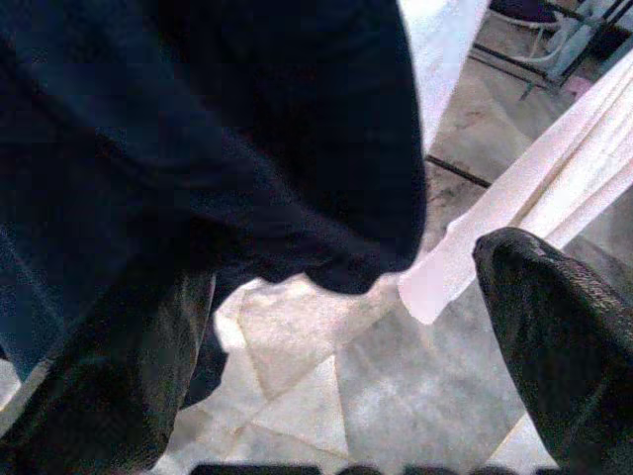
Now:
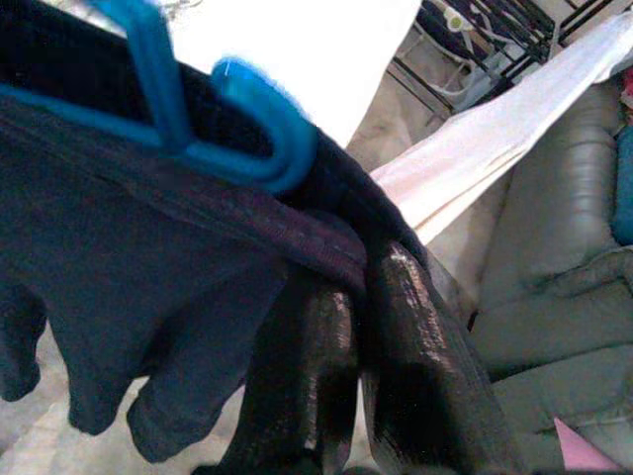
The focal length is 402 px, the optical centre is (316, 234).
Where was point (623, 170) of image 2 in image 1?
out of view
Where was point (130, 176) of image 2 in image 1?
moved
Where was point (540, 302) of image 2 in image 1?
out of view
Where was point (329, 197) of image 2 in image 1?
moved
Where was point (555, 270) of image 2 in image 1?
out of view
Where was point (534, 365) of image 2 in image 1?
out of view
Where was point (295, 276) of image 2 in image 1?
on the gripper
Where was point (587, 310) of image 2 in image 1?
out of view
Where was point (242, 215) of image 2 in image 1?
moved
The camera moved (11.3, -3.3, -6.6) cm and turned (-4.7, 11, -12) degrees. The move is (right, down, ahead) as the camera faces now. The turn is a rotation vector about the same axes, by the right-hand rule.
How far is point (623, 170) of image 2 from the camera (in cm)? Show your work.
In image 1: out of view, so can't triangulate
Depth ≈ 101.5 cm
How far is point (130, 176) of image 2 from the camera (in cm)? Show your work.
In image 1: it moved, so can't triangulate
Depth ≈ 7.9 cm
